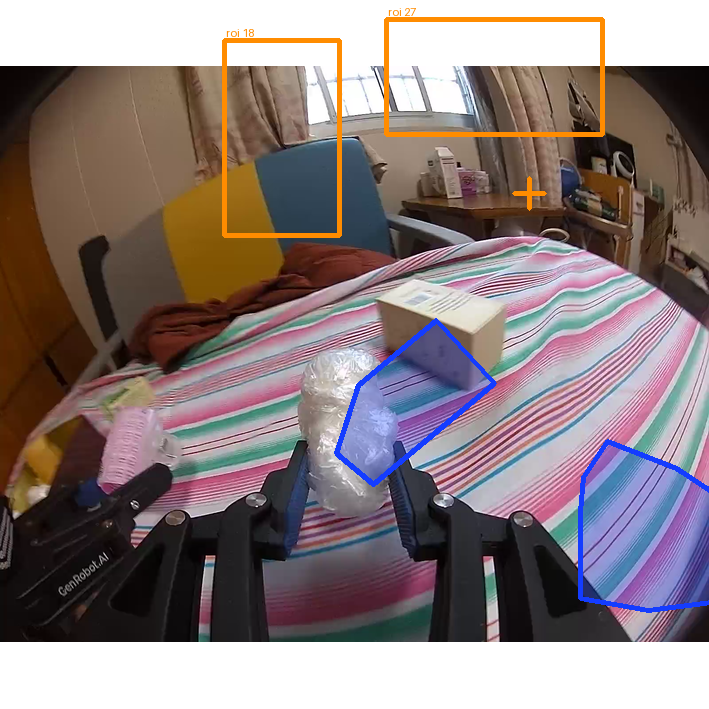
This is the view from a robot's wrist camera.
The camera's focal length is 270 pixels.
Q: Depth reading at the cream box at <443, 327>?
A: Approximately 6.9 inches
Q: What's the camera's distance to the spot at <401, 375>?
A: Approximately 8.5 inches
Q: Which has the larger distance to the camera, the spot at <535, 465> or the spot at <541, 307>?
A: The spot at <541, 307>
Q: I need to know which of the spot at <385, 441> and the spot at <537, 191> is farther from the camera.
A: The spot at <537, 191>
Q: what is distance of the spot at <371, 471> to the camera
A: Approximately 3.9 inches
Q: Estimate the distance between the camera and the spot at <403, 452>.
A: Approximately 4.2 inches
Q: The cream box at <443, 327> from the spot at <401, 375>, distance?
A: Approximately 2.3 inches
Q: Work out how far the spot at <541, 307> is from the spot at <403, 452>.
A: Approximately 10.1 inches
